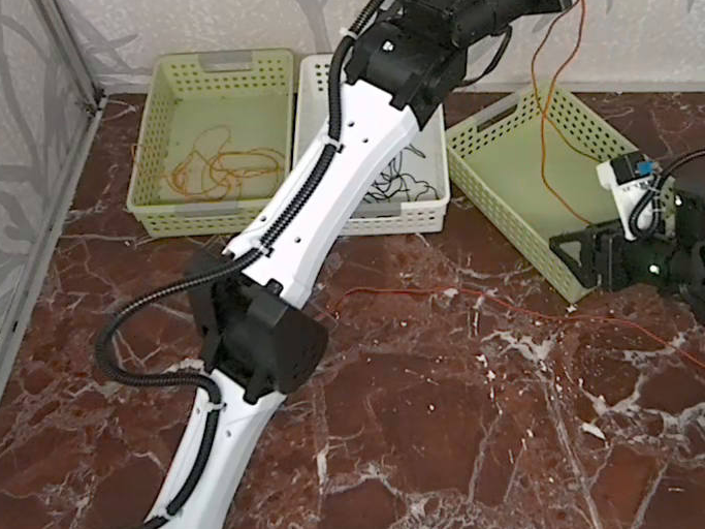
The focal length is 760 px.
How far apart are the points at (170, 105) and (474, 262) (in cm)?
54.4
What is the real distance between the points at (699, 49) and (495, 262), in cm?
51.3
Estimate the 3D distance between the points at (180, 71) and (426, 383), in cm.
61.6
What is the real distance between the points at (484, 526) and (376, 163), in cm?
45.9
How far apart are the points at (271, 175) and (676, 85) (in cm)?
69.0
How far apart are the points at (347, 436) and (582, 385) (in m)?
0.29
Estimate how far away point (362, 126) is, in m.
0.60
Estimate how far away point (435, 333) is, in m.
0.97
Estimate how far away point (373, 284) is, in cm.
101.0
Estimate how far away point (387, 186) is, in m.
1.10
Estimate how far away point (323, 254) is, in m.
0.60
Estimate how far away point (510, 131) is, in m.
1.16
